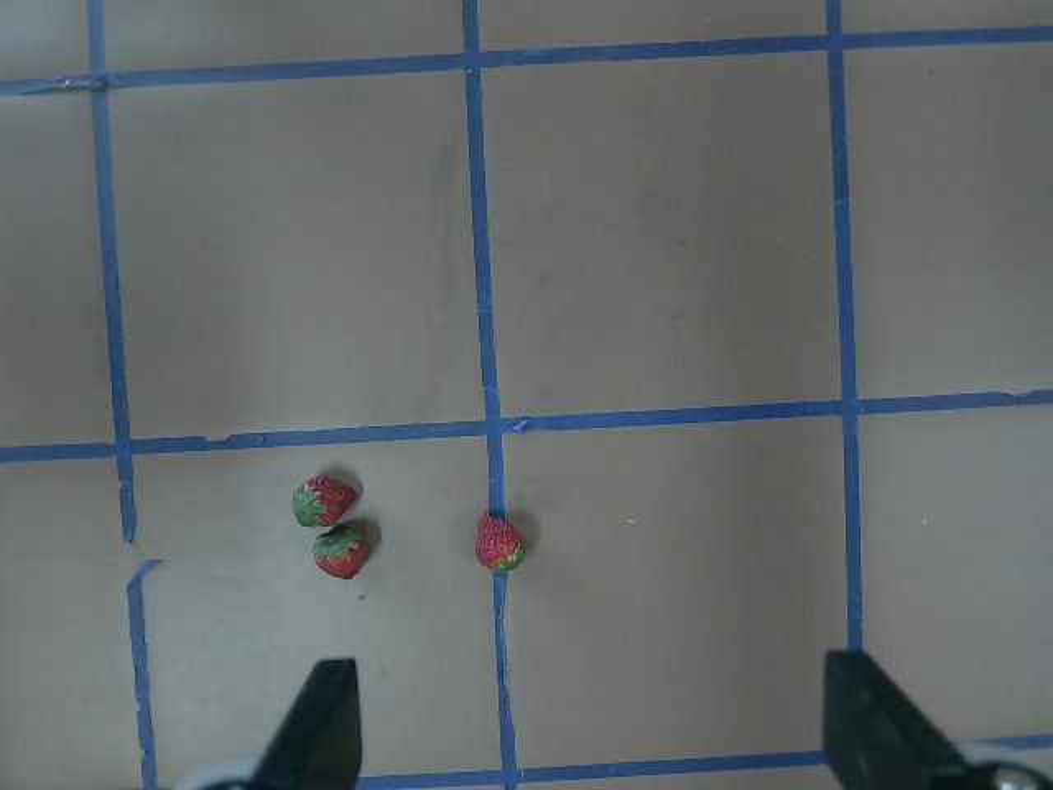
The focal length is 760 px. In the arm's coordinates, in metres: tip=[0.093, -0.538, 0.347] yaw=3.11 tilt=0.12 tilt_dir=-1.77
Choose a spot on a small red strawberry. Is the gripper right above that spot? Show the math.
Small red strawberry: pixel (323, 501)
Spot straight below the gripper: (543, 490)
Gap right in the image ≈ -0.139 m
Gap up in the image ≈ 0.000 m
Image right, in the arm's axes = (cos(yaw), sin(yaw)) = (cos(3.11), sin(3.11)) = (-1.000, 0.032)
Image up, in the arm's axes = (-sin(yaw), cos(yaw)) = (-0.032, -1.000)
Move = gap right × image right + gap up × image up = -0.139 × (-1.000, 0.032) + 0.000 × (-0.032, -1.000) = (0.139, -0.004) m
Target = tip + move = (0.093, -0.538) + (0.139, -0.004) = (0.232, -0.542) m
Length of the move = √(0.139² + (-0.004)²) = 0.139 m
Lined up (within 0.02 m)? 0.139 ≥ 0.02, so no
